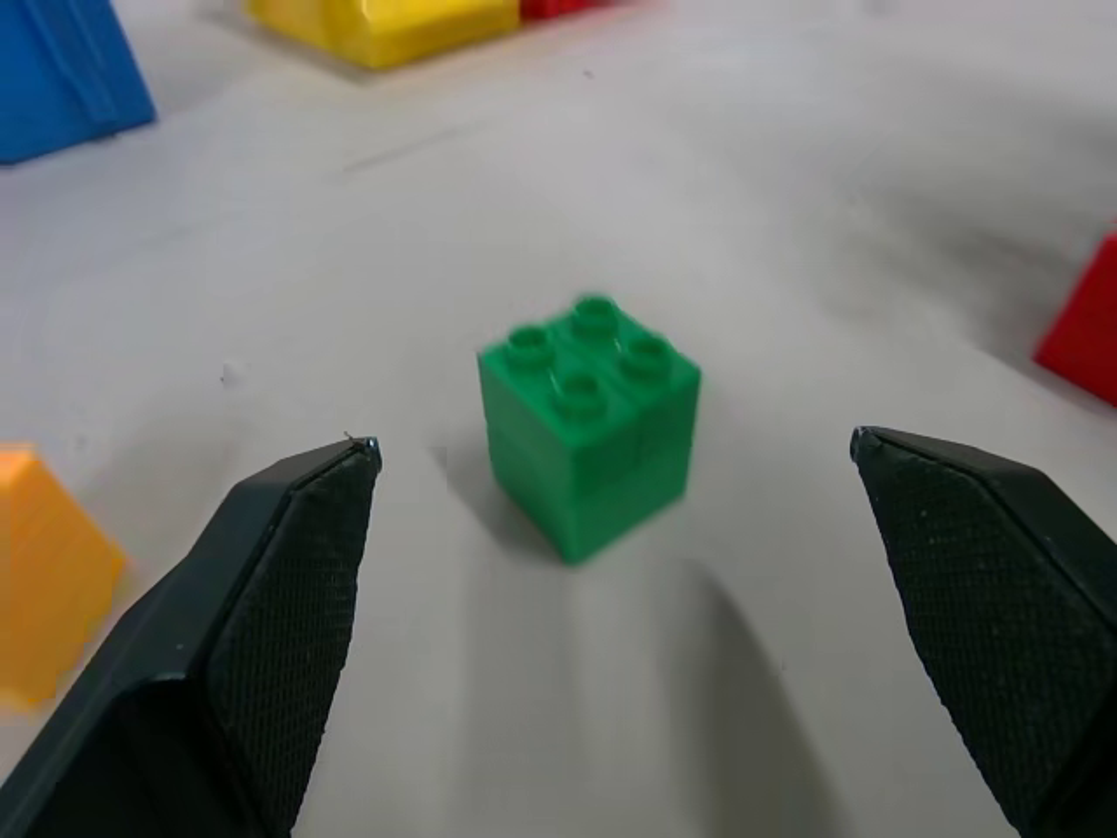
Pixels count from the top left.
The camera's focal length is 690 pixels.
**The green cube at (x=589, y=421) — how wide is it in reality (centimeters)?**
About 4.7 centimeters.

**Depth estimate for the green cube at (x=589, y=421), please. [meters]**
About 0.122 meters.

